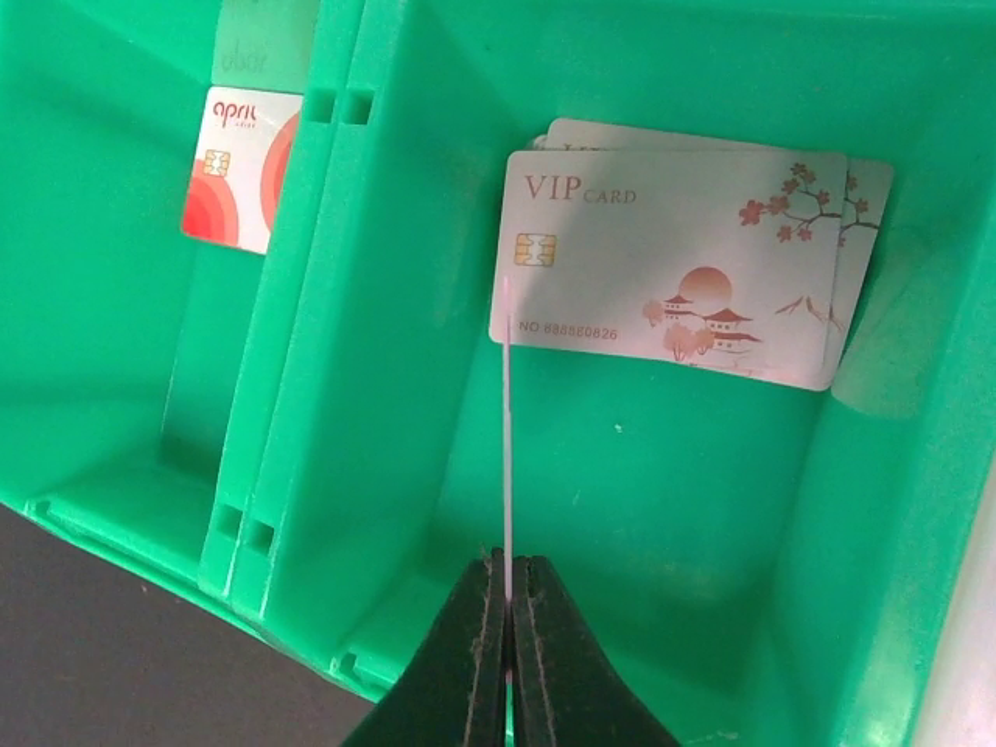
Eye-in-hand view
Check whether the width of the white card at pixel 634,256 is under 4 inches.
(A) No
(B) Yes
B

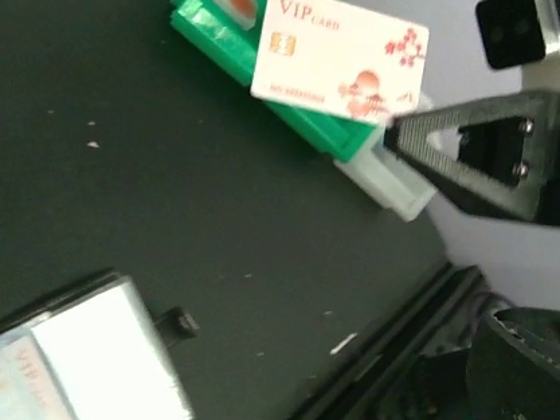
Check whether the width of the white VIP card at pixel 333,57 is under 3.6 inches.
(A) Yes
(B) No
A

